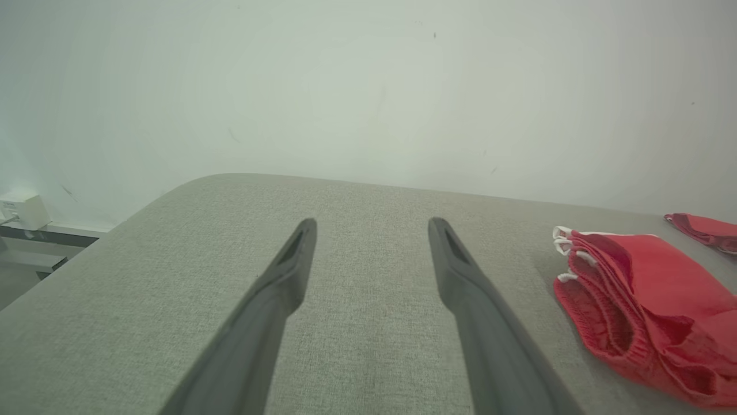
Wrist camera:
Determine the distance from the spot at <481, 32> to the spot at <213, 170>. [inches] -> 24.8 inches
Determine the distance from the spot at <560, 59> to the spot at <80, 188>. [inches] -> 44.7 inches
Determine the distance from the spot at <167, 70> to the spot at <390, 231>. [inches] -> 22.8 inches
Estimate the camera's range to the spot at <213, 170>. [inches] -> 25.3 inches
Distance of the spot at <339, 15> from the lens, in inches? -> 19.6 inches
